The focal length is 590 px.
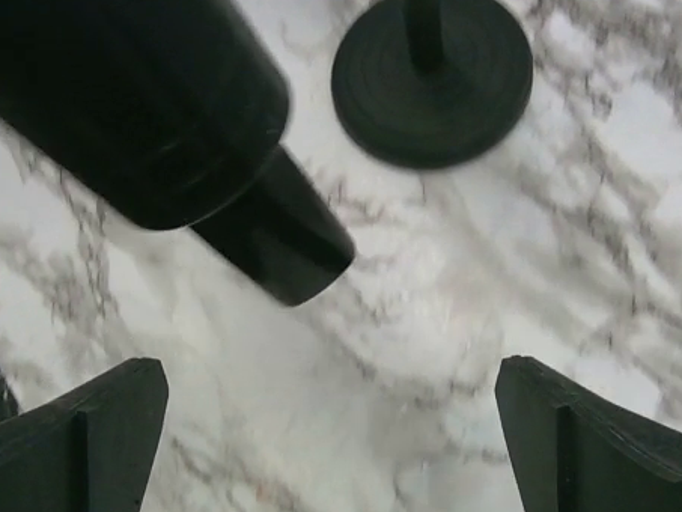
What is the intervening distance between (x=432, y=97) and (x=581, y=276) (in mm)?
120

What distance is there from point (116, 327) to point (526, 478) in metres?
0.27

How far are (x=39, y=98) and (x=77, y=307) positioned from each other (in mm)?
308

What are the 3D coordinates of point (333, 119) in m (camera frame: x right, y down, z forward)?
(-0.004, -0.077, 0.342)

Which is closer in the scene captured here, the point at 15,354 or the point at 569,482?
the point at 569,482

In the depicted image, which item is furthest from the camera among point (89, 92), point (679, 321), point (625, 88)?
point (625, 88)

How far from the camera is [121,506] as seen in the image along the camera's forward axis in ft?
0.38

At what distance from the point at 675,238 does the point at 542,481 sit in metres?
0.22

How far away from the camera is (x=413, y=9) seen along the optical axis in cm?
28.2

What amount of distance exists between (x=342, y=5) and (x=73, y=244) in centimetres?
21.6

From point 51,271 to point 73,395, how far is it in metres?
0.27

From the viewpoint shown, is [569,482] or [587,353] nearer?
[569,482]

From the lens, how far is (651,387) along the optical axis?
266 millimetres

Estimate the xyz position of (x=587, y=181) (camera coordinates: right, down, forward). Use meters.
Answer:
(0.126, -0.038, 0.300)

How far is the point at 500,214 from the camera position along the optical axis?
0.30m

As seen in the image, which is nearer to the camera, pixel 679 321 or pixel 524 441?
pixel 524 441

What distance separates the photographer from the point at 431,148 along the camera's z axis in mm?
312

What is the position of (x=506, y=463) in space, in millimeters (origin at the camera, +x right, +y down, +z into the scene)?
(78, 98, 271)

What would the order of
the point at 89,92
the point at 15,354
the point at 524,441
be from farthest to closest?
the point at 15,354, the point at 524,441, the point at 89,92

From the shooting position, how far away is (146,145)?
0.07 metres

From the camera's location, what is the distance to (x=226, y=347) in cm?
31.7

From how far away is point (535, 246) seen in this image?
29.7 cm

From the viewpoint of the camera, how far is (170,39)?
0.216 ft
